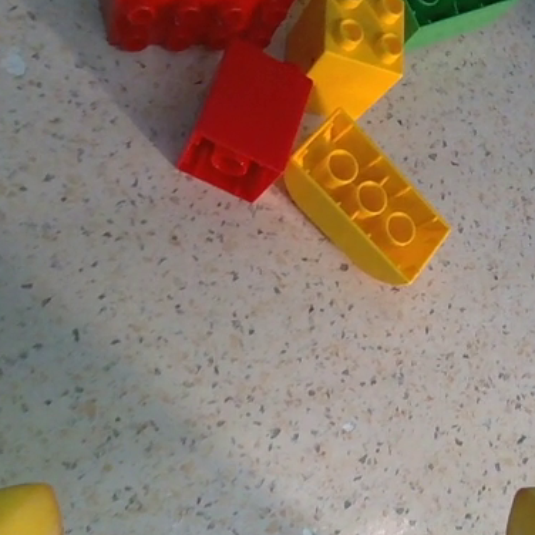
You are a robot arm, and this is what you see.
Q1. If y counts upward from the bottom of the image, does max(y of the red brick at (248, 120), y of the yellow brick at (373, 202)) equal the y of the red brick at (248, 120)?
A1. yes

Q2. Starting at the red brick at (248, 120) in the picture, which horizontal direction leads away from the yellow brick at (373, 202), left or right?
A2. left

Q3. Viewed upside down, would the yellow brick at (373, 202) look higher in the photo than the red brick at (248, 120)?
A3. yes

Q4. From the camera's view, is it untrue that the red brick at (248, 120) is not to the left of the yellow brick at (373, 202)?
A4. yes

